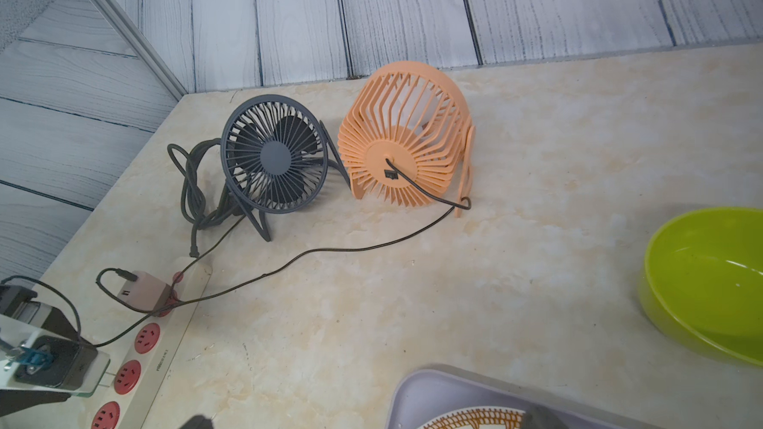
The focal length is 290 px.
(1) With 7 centimetres more along my pointing direction, would I still be short of the cream power strip at pixel 115,423? Return a boolean.
Solution: true
(2) Give the lateral move that would center the gripper on the orange fan at pixel 408,120. No need to be exact. Don't use digits.
Solution: right by five centimetres
(3) I'm trying to aim at the cream power strip at pixel 115,423 — tell me the sideways and up/down shift. No need to be exact. Don't use digits.
Solution: left by twenty-seven centimetres and down by twenty-one centimetres
(4) how far ahead of the gripper tips is the orange fan at pixel 408,120 along its axis
No need to be exact. Don't use digits.
Solution: twenty-five centimetres
